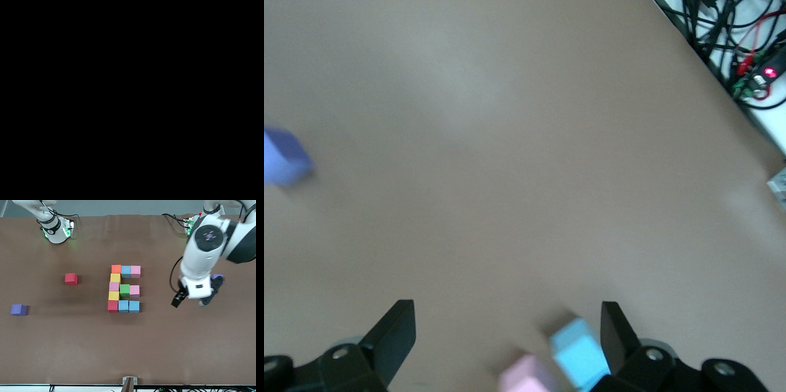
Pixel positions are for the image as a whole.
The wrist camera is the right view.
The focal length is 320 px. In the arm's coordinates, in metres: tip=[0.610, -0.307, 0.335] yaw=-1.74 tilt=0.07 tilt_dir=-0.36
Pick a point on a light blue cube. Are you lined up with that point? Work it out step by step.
Light blue cube: at (578, 357)
Spot straight below the gripper: (518, 234)
Error right in the image ≈ 0.083 m
Error up in the image ≈ -0.172 m
Image right, in the arm's axes = (cos(yaw), sin(yaw)) = (cos(-1.74), sin(-1.74)) = (-0.168, -0.986)
Image up, in the arm's axes = (-sin(yaw), cos(yaw)) = (0.986, -0.168)
Move = error right * image right + error up * image up = 0.083 * (-0.168, -0.986) + (-0.172) * (0.986, -0.168) = (-0.184, -0.053) m
Goal = tip + move = (0.610, -0.307) + (-0.184, -0.053) = (0.426, -0.360) m
Distance to move = sqrt((-0.184)^2 + (-0.053)^2) = 0.191 m
Lined up (within 0.02 m)? 0.191 >= 0.02, so no
